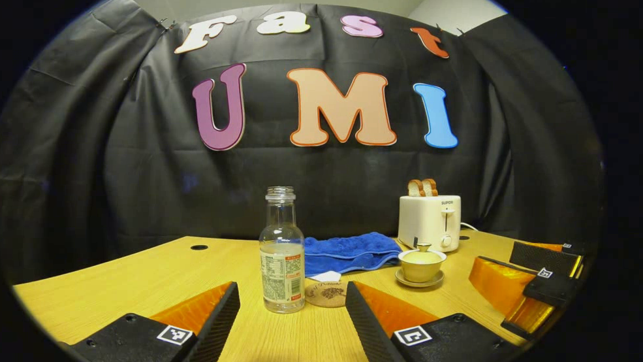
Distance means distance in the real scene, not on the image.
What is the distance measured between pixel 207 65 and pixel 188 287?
83.5cm

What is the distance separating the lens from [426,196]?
52.2 centimetres

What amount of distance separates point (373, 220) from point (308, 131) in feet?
1.247

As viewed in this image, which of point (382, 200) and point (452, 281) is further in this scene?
point (382, 200)

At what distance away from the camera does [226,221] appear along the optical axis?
0.639 meters

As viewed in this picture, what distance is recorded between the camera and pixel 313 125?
2.021 ft

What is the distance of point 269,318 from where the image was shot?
0.223m

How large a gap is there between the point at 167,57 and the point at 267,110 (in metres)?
0.629

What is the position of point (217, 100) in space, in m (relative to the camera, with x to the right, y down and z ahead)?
(-0.328, -0.309, 0.577)

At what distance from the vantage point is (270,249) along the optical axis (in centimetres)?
23.5

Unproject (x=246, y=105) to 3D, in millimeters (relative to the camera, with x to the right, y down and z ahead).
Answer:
(-234, -282, 606)

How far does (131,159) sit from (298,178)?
2.103ft

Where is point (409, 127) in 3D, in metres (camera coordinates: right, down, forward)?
(0.307, -0.209, 0.657)

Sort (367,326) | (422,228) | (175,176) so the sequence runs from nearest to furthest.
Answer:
(367,326)
(422,228)
(175,176)

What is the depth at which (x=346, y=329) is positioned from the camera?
7.97 inches

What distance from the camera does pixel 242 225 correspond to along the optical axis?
645mm

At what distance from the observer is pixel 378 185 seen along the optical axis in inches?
25.49

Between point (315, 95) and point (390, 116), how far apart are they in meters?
0.257

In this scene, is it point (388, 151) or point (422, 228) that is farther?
point (388, 151)

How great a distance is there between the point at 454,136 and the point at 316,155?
53.9 centimetres

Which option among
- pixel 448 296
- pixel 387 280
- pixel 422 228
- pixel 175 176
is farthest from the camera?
pixel 175 176

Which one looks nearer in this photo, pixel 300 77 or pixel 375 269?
pixel 375 269

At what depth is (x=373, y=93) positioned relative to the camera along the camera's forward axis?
632 mm
